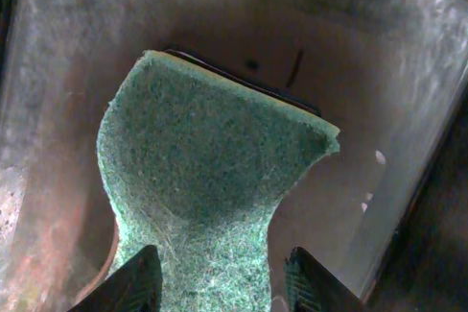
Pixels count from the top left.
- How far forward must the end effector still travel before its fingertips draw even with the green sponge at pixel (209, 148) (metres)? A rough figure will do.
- 0.02 metres
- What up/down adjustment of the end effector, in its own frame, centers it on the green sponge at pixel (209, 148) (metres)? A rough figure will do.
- up 0.03 metres
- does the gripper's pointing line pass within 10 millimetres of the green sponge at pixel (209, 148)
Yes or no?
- no
